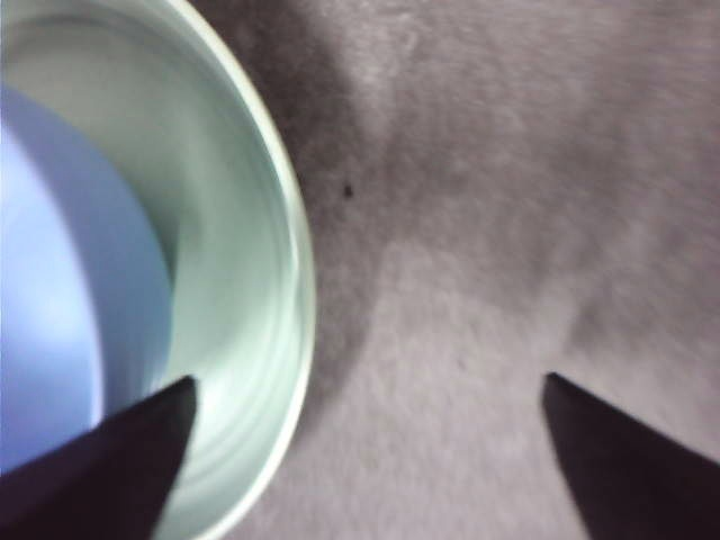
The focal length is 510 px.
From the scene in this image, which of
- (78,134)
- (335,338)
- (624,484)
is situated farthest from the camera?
(335,338)

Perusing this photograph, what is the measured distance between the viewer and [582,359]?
0.448 feet

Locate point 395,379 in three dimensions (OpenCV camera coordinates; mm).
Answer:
(8, 34, 153)

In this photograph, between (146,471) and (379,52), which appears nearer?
(146,471)

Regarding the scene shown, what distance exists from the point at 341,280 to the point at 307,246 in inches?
1.07

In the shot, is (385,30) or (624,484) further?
(385,30)

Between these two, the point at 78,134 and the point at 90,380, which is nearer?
the point at 90,380

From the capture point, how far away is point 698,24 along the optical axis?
11.6 cm

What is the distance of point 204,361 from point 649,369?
13.2cm

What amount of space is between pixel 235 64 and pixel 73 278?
6.0 centimetres

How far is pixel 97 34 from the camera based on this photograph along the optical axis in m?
0.16

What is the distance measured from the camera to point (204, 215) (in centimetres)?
16.0

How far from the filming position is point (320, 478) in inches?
6.57

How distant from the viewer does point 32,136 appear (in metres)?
0.11

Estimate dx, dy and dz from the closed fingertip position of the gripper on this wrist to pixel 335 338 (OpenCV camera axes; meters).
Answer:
(-0.011, -0.008, 0.033)

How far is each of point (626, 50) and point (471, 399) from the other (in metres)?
0.10

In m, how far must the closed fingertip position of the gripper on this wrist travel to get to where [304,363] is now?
0.02

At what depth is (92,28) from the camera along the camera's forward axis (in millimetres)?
159

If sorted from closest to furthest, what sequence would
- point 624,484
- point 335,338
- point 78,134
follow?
point 624,484, point 78,134, point 335,338

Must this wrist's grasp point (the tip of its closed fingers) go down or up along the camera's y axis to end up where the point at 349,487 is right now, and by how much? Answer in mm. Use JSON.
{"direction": "down", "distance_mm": 41}

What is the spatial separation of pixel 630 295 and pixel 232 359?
11.8cm

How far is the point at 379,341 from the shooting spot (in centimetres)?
15.2

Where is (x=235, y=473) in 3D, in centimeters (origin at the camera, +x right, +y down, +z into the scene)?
(-4.0, 6.2, 15.5)

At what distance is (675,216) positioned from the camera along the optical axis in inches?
4.90

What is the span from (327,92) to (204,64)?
0.04m

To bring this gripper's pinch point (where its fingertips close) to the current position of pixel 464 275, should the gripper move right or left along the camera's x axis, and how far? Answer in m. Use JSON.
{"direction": "right", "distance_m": 0.025}

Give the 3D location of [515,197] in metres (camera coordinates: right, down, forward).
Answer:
(0.039, -0.019, 0.134)
